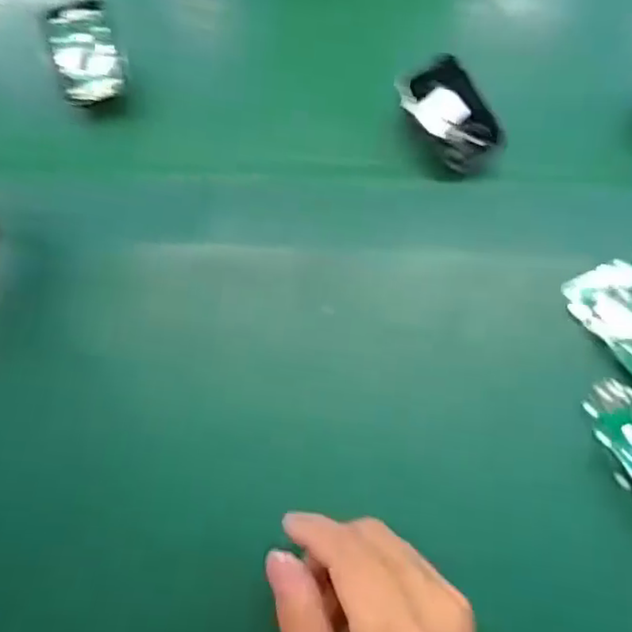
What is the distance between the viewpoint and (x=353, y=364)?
55.8 centimetres

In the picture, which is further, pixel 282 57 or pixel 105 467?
pixel 282 57

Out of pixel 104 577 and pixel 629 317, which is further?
pixel 104 577

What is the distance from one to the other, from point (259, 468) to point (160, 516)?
85mm

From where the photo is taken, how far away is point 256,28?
69.9 cm

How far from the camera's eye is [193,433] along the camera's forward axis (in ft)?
1.715

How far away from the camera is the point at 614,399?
335 mm

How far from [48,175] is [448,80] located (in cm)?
38.1

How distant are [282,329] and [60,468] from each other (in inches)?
7.99

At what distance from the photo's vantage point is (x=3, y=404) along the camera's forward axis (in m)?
0.431

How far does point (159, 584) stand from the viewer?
0.492m

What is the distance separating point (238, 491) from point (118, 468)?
0.098 metres

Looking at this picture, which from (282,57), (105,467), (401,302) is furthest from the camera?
(282,57)

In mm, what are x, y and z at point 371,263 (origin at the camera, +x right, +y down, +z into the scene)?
(51, -50, 560)

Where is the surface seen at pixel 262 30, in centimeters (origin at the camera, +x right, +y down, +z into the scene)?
(-6.1, -33.4, 70.1)

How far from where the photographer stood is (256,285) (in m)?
0.560

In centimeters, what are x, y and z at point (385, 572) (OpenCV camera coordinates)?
(2.9, 10.1, 26.3)

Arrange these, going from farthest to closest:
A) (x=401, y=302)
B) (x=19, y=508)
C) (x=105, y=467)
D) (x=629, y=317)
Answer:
(x=401, y=302) → (x=105, y=467) → (x=19, y=508) → (x=629, y=317)

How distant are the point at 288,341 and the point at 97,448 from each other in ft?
0.573

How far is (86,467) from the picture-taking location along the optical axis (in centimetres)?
47.3

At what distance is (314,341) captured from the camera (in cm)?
56.0

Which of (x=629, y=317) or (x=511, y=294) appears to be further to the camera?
(x=511, y=294)

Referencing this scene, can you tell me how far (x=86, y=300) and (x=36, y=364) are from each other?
62 mm
